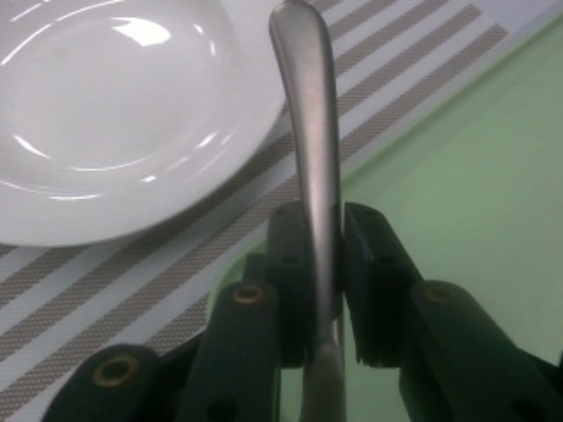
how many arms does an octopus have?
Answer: An octopus has eight arms.
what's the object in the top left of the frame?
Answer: a white plate
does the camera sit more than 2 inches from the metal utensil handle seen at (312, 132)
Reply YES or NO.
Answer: YES
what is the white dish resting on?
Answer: The white dish is on a striped mat.
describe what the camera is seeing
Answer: A dark gripper holds a metal utensil by its handle above a light green surface, with a white dish on a striped mat beside it.
